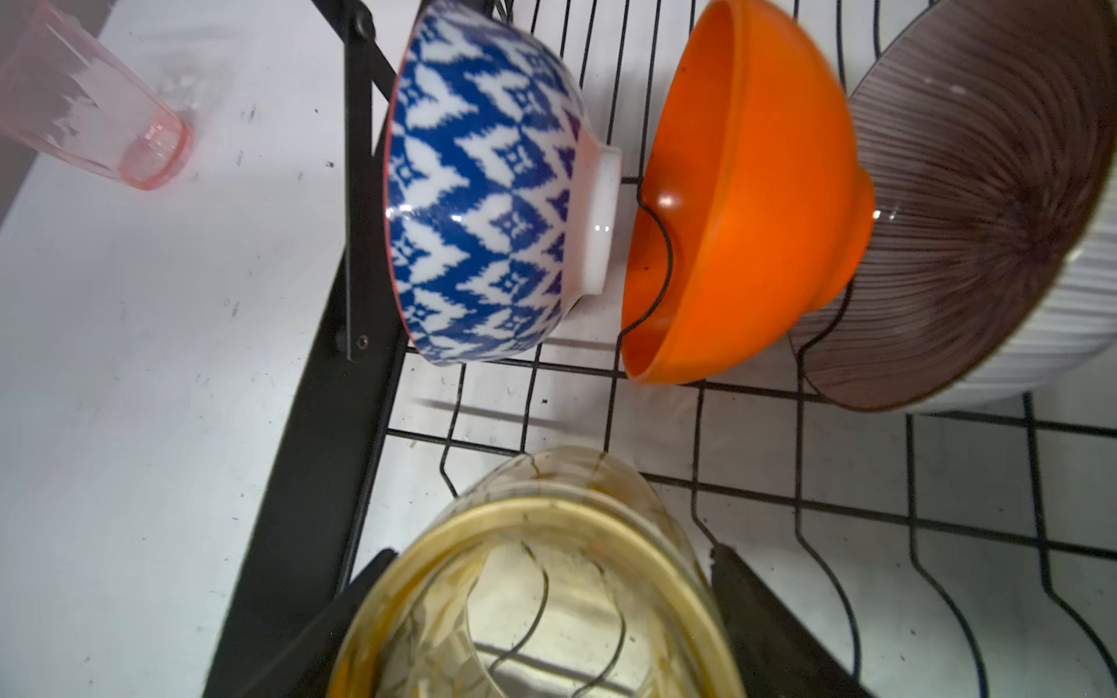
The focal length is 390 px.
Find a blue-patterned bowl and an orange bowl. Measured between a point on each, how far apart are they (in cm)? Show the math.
Blue-patterned bowl: at (502, 178), depth ≈ 10.0 cm
Orange bowl: at (758, 190), depth ≈ 8.2 cm
Offset across the image ≈ 5.7 cm
Depth offset = 10.0 − 8.2 = 1.8 cm
Straight-line distance = √(offset across the image² + depth offset²) = √(5.7² + 1.8²) = 6.0 cm
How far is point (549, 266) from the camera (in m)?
0.116
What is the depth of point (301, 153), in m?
0.277
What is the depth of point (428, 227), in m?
0.099
